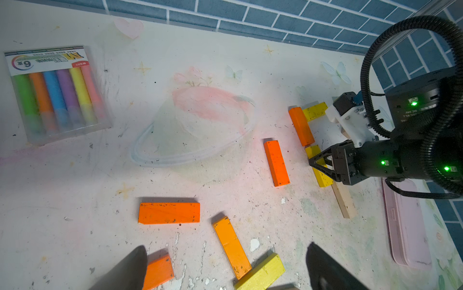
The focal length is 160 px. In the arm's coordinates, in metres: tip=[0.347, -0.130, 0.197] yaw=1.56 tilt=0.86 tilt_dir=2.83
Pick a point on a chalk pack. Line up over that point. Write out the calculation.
Chalk pack: pixel (61, 105)
Where the gripper would land: (188, 226)
Error right in the picture ~ -0.202 m
Error up in the picture ~ 0.163 m
Picture right, in the arm's axes = (cos(yaw), sin(yaw)) = (cos(1.56), sin(1.56)) = (0.011, 1.000)
Picture up, in the arm's axes = (-sin(yaw), cos(yaw)) = (-1.000, 0.011)
Move = error right * picture right + error up * picture up = -0.202 * (0.011, 1.000) + 0.163 * (-1.000, 0.011) = (-0.165, -0.200) m
Goal = tip + move = (0.347, -0.130) + (-0.165, -0.200) = (0.182, -0.330) m
Length of the move = sqrt((-0.165)**2 + (-0.200)**2) = 0.259 m
Lined up before moving (within 0.02 m)? 0.259 >= 0.02, so no
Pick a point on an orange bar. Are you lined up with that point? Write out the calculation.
Orange bar: pixel (234, 250)
Where the gripper would land: (188, 226)
Error right in the picture ~ 0.072 m
Error up in the picture ~ -0.034 m
Picture right, in the arm's axes = (cos(yaw), sin(yaw)) = (cos(1.56), sin(1.56)) = (0.011, 1.000)
Picture up, in the arm's axes = (-sin(yaw), cos(yaw)) = (-1.000, 0.011)
Move = error right * picture right + error up * picture up = 0.072 * (0.011, 1.000) + (-0.034) * (-1.000, 0.011) = (0.035, 0.072) m
Goal = tip + move = (0.347, -0.130) + (0.035, 0.072) = (0.382, -0.058) m
Length of the move = sqrt(0.035**2 + 0.072**2) = 0.080 m
Lined up (within 0.02 m)? 0.080 >= 0.02, so no
